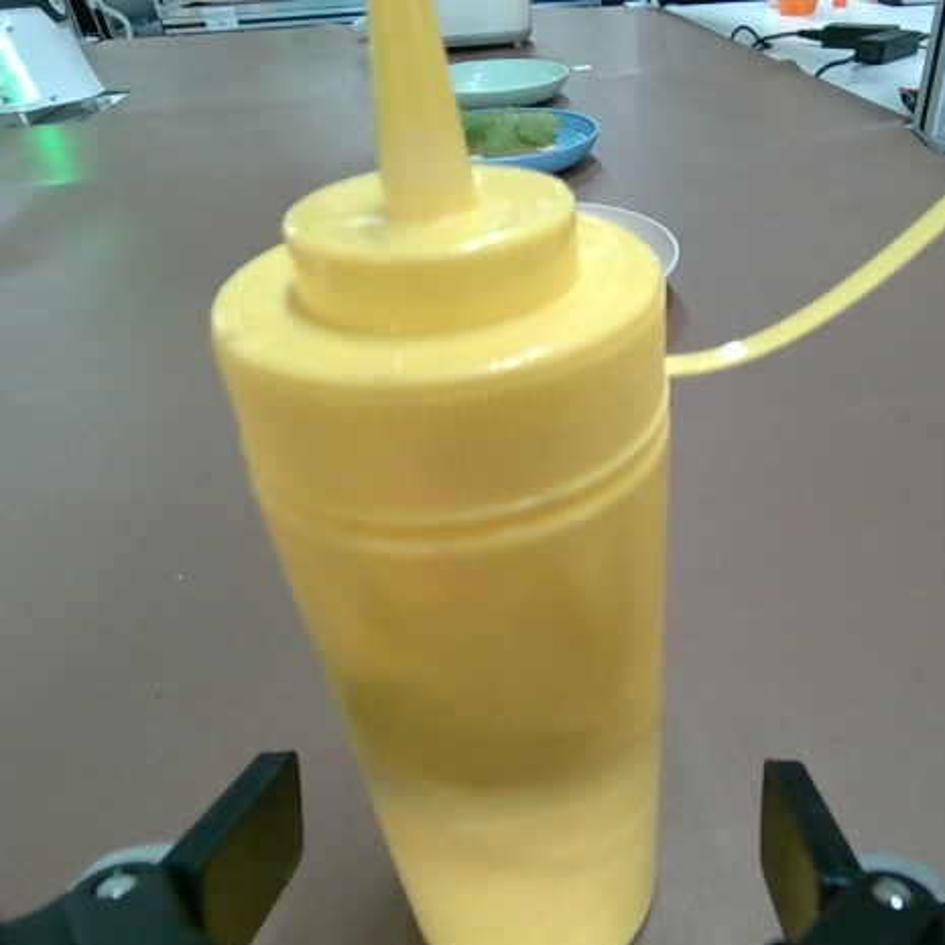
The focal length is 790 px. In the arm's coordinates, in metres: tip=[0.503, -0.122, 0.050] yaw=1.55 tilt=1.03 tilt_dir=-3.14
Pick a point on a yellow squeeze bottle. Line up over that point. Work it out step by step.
Yellow squeeze bottle: at (444, 346)
Spot straight below the gripper: (538, 777)
Gap right in the picture ≈ 0.000 m
Gap up in the picture ≈ -0.017 m, after correcting for the viewing angle (in raw pixels, the point is above the landing spot)
Picture right, in the arm's axes = (cos(yaw), sin(yaw)) = (cos(1.55), sin(1.55)) = (0.021, 1.000)
Picture up, in the arm's axes = (-sin(yaw), cos(yaw)) = (-1.000, 0.021)
Move = gap right * picture right + gap up * picture up = 0.000 * (0.021, 1.000) + (-0.017) * (-1.000, 0.021) = (0.017, 0.000) m
Target = tip + move = (0.503, -0.122) + (0.017, 0.000) = (0.520, -0.122) m
Distance to move = sqrt(0.017^2 + 0.000^2) = 0.017 m
Already lined up (within 0.02 m)? 0.017 < 0.02, so yes
